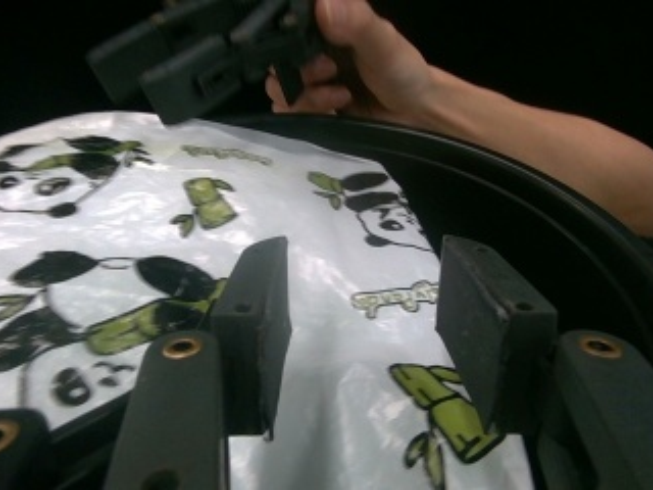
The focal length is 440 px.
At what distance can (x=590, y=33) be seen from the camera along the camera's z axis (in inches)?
40.88

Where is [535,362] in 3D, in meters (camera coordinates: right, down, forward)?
(0.034, 0.019, 0.072)

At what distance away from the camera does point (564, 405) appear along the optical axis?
66 millimetres

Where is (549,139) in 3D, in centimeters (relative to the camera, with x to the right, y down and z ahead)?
(15.5, -7.3, 30.7)

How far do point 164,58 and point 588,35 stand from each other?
1143mm

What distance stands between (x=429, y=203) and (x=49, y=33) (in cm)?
134.8

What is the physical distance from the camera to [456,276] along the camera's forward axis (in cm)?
9.3

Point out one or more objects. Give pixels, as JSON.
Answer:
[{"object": "bag", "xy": [92, 223]}]

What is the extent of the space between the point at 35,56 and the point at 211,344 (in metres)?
1.51

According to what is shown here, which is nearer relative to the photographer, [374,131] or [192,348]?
[192,348]

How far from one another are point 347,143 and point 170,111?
4.26 inches

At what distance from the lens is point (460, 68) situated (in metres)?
1.11

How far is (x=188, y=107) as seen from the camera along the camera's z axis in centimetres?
19.4

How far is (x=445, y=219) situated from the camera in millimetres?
259

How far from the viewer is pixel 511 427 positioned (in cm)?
7.8

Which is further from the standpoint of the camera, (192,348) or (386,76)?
(386,76)

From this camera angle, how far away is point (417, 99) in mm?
271

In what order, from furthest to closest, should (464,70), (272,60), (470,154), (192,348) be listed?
(464,70), (470,154), (272,60), (192,348)
